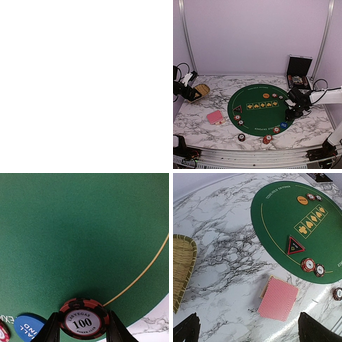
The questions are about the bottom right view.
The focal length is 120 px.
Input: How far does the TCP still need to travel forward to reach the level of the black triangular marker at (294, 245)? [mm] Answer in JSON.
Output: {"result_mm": 266}
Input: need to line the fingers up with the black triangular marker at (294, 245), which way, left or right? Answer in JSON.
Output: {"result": "right"}
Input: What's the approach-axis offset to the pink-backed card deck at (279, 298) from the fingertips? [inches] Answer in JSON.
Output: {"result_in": 5.4}
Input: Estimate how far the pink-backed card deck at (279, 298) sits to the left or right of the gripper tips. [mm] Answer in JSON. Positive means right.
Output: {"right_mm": 73}
